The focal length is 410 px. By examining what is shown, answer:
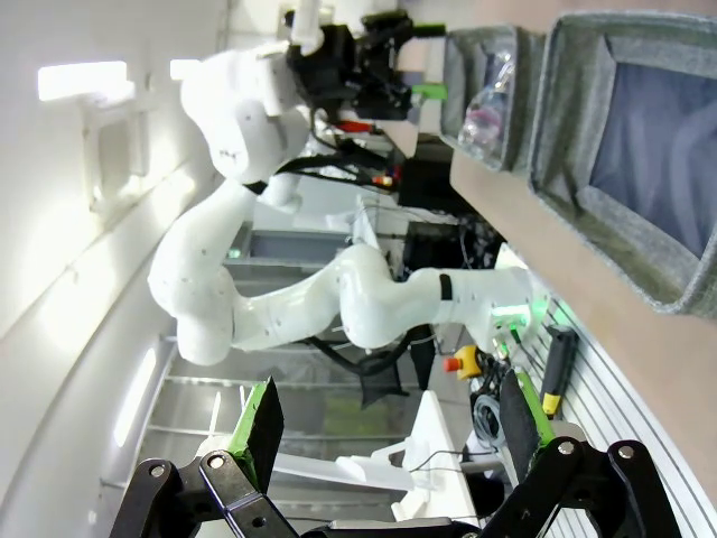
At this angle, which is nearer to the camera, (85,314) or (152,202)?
(85,314)

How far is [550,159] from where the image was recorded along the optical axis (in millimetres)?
441

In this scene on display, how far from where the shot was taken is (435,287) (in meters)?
0.784

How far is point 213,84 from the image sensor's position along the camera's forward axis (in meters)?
0.450

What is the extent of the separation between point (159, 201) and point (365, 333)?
3.357m

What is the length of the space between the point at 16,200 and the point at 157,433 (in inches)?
82.05

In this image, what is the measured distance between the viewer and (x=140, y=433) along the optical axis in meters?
2.727

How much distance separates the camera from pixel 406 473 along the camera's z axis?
0.974 metres

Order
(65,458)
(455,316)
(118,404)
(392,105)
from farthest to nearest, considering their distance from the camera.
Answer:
(118,404)
(65,458)
(455,316)
(392,105)

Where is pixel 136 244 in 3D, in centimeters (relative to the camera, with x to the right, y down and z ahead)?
(-178.0, -26.1, 298.8)

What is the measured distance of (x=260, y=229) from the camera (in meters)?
5.362

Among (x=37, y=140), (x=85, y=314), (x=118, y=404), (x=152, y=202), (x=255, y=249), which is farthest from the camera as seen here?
(x=255, y=249)

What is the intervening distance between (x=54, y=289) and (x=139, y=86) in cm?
188.1

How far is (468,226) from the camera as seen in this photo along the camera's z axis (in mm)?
2800

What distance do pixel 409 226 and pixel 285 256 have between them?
2524 millimetres

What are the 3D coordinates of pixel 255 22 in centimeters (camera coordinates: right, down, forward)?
(-142.4, -356.3, 490.1)

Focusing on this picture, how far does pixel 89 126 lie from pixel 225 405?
2.401 metres

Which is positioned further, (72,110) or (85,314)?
(85,314)

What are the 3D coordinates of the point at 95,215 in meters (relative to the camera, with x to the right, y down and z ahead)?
(-1.742, -0.410, 2.343)

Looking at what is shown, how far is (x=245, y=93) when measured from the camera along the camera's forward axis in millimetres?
446

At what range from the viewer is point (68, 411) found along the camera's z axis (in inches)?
77.77

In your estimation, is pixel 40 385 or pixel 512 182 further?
pixel 40 385

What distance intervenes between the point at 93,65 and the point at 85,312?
1.617m
